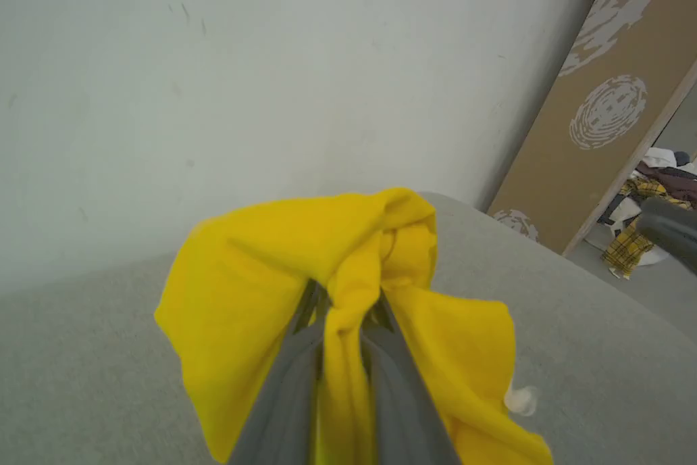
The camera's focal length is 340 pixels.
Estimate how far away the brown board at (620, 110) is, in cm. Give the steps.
True size ≈ 25.8 cm
Edges: (560, 71), (657, 134)
Apparent size = √((657 − 560)² + (134 − 71)²) = 116 px
Distance from the camera = focal length × true size ÷ apparent size = 340 × 25.8 ÷ 116 = 75.6 cm
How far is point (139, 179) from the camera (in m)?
0.39
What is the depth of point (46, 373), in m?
0.22
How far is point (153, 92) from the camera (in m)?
0.35
